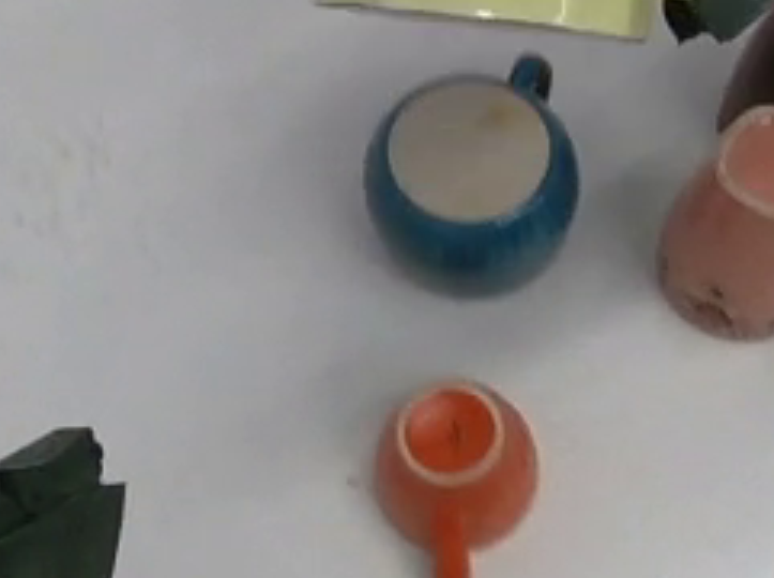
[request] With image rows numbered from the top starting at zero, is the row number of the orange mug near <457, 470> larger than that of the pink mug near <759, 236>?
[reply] Yes.
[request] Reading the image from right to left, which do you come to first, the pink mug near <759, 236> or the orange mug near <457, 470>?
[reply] The pink mug.
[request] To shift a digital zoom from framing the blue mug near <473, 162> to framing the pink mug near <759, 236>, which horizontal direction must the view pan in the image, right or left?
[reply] Right.
